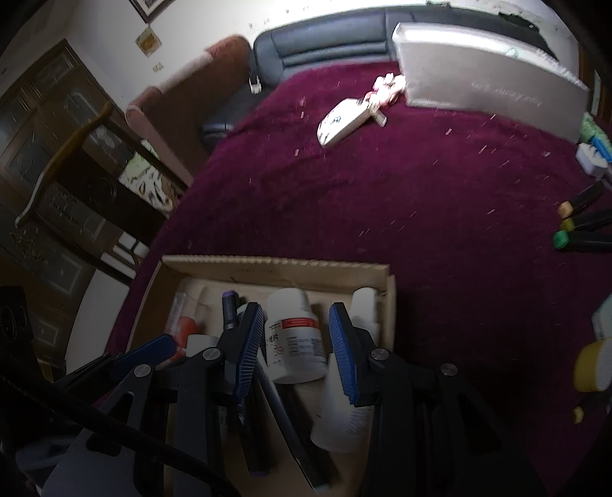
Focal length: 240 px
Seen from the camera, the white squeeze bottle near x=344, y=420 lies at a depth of nine centimetres.
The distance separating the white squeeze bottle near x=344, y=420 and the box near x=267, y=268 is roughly ten centimetres.
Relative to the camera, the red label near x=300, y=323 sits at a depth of thirteen centimetres.
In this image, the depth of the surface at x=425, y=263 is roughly fifteen centimetres.
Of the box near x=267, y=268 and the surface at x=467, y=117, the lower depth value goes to the box near x=267, y=268.
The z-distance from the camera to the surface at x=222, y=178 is twenty-eight centimetres.
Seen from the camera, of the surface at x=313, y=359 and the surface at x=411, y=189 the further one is the surface at x=411, y=189.
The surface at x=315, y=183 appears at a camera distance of twenty-two centimetres.
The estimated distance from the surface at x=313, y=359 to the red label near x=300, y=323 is two centimetres.
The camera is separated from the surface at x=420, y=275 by fourteen centimetres.
